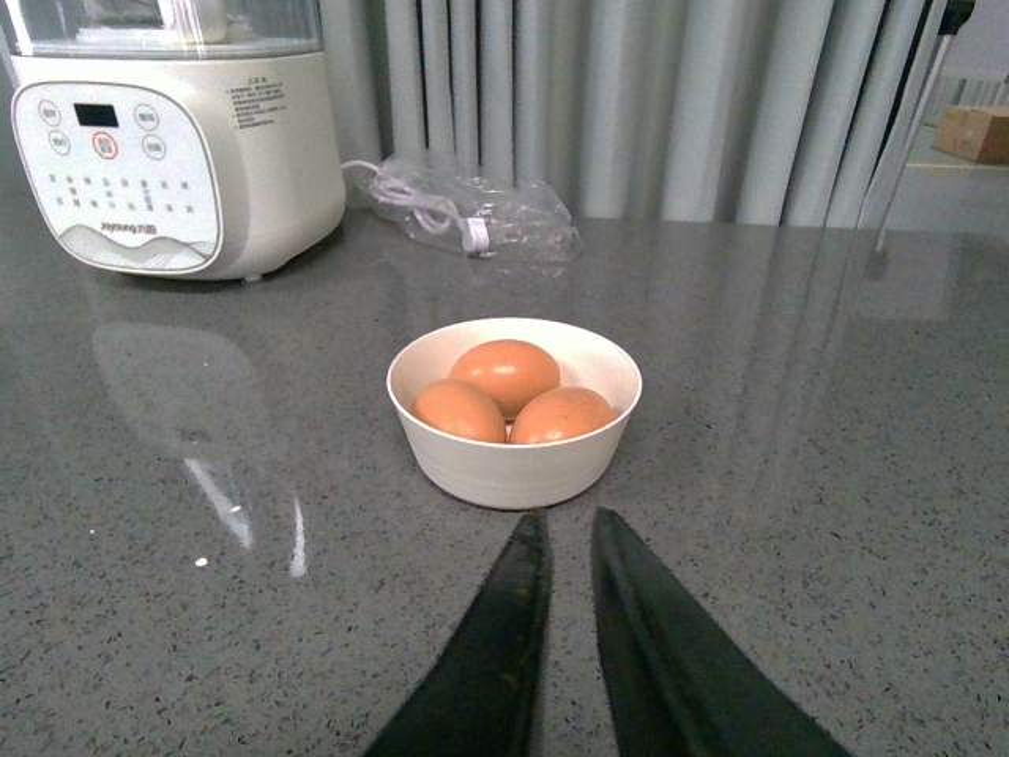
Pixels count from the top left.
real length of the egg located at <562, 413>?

4.4 cm

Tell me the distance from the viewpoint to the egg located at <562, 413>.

27.1 cm

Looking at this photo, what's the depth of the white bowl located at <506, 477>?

26.2 cm

